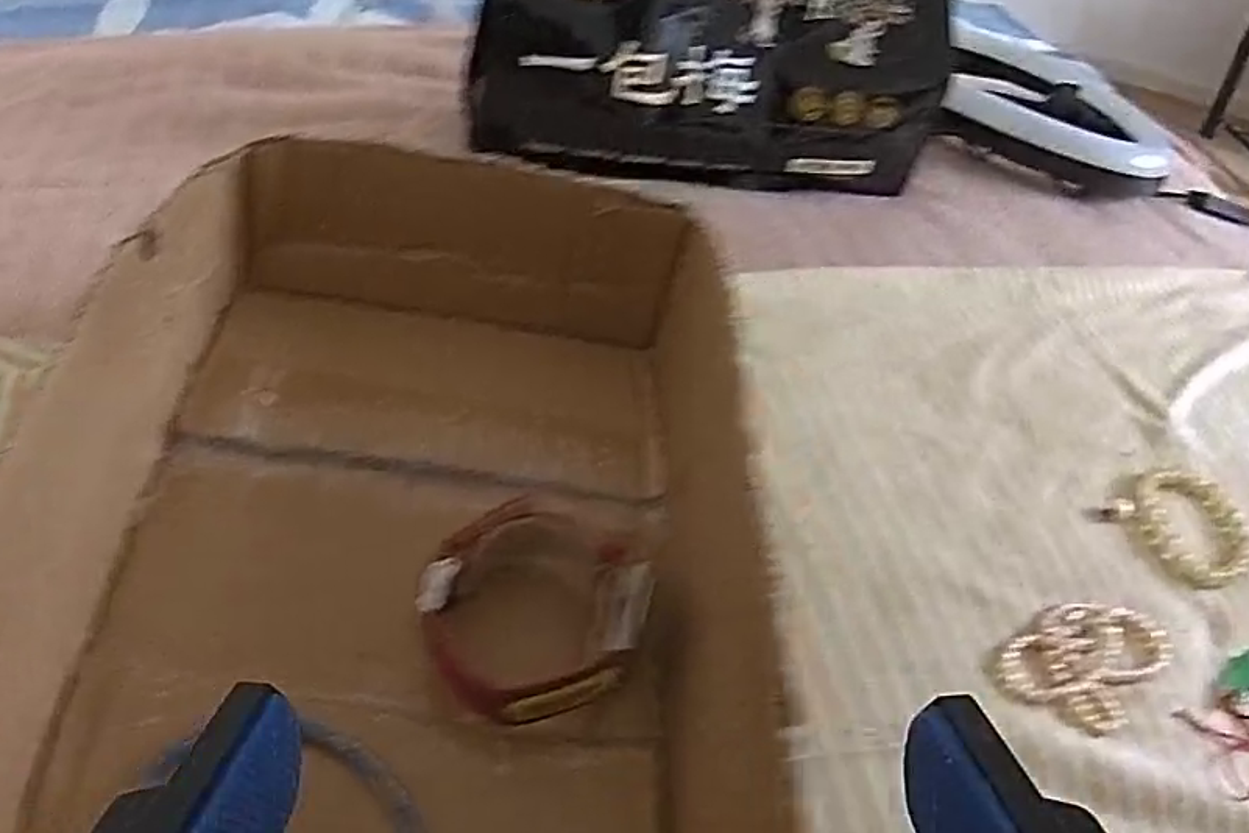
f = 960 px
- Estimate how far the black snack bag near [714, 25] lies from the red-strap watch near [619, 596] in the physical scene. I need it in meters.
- 0.291 meters.
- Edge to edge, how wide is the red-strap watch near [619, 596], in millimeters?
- 56 millimeters.
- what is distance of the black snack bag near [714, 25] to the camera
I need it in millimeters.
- 414 millimeters.
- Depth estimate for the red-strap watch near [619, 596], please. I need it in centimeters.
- 24.9 centimeters.
